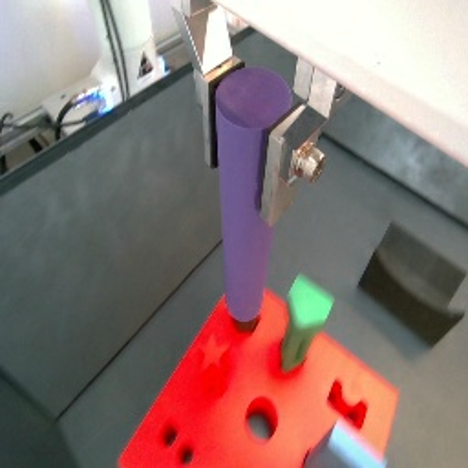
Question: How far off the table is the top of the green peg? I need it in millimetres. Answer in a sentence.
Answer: It reaches 151 mm.

